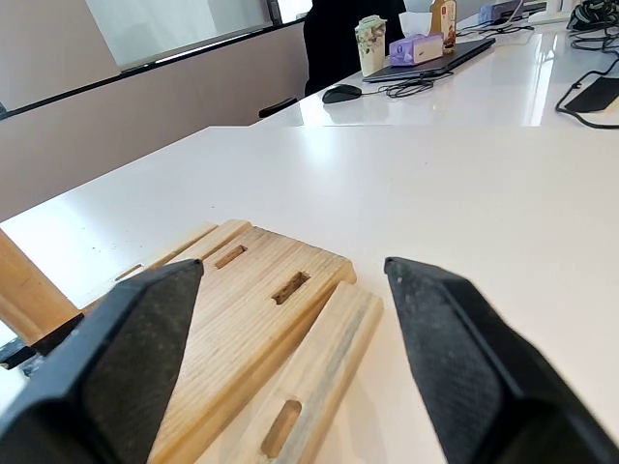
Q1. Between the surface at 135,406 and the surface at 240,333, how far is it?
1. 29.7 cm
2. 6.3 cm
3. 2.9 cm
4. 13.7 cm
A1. 4. 13.7 cm

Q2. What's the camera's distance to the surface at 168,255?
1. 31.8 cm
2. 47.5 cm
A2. 1. 31.8 cm

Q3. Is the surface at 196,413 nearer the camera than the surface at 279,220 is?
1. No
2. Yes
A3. 2. Yes

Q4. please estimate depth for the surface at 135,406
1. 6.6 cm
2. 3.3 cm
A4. 1. 6.6 cm

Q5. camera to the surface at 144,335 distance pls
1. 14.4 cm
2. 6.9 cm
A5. 2. 6.9 cm

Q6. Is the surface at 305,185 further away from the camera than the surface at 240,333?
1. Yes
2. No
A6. 1. Yes

